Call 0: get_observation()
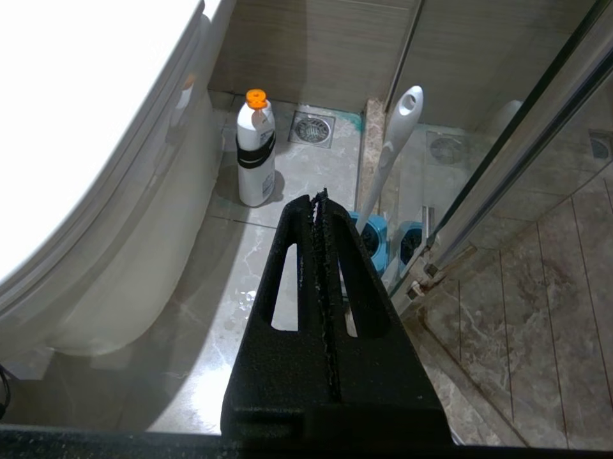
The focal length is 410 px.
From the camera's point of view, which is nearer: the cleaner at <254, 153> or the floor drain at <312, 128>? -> cleaner
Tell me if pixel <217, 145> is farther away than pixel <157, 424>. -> yes
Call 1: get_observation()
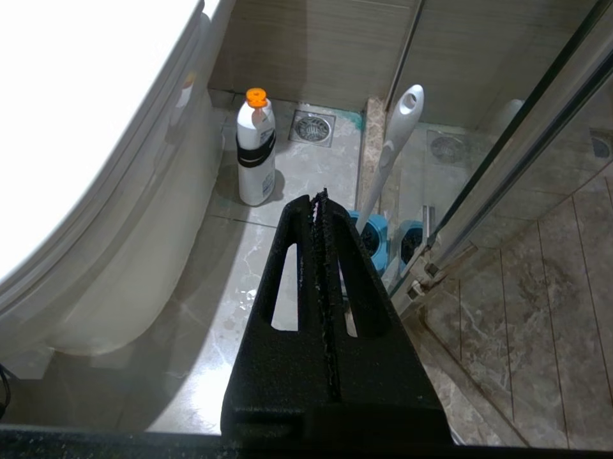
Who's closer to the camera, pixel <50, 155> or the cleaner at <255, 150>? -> pixel <50, 155>
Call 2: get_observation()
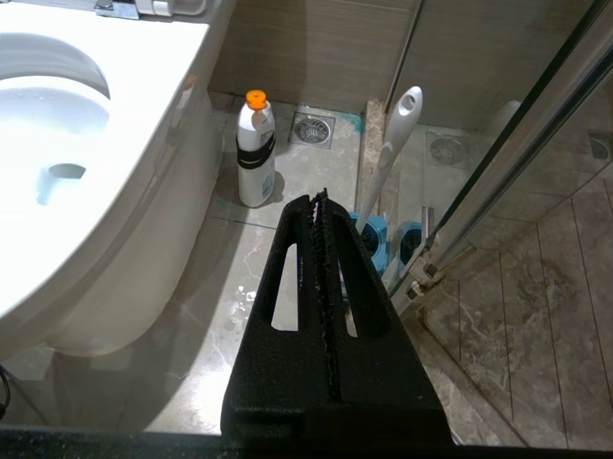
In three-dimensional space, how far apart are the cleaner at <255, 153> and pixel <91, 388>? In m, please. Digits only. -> 0.478
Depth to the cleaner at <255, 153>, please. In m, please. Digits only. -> 0.703
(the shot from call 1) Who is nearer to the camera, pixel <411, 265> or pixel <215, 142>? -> pixel <411, 265>
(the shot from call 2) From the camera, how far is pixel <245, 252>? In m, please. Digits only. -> 0.794
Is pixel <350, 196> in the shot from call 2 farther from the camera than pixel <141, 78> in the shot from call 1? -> yes
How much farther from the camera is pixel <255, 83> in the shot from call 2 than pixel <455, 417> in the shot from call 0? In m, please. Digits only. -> 0.317
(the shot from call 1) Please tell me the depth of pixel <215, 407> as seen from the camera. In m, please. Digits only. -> 0.652
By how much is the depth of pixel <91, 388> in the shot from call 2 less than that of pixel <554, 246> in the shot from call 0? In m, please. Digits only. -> 0.213
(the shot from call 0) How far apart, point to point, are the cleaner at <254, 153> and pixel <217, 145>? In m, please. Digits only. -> 0.195
